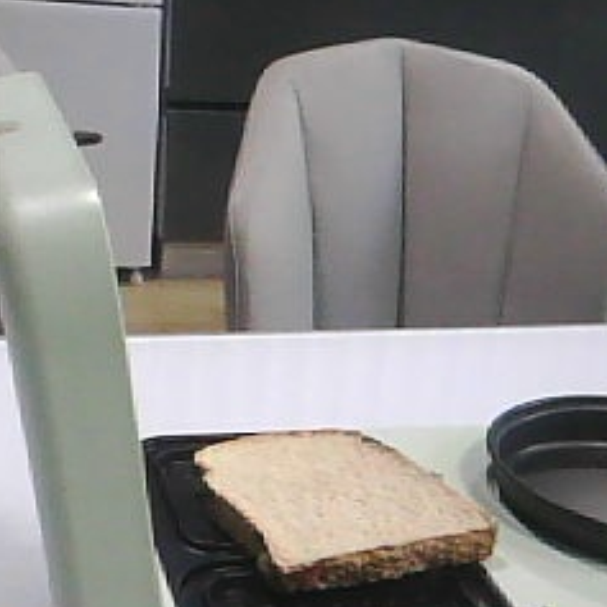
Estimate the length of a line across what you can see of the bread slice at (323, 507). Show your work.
Real size ≈ 11.0 cm
Opposite edges: (218, 517), (463, 496)
Size in pixels = √((463 - 218)² + (517 - 496)²) = 246 px
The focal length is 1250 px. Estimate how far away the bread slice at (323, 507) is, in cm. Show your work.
Depth = focal length × real size / size in pixels = 1250 × 11.0 / 246 = 55.9 cm
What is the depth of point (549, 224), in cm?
143.6
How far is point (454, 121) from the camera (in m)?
1.457
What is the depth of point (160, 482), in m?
0.585
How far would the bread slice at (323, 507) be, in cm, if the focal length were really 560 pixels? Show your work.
Depth = focal length × real size / size in pixels = 560 × 11.0 / 246 = 25.0 cm
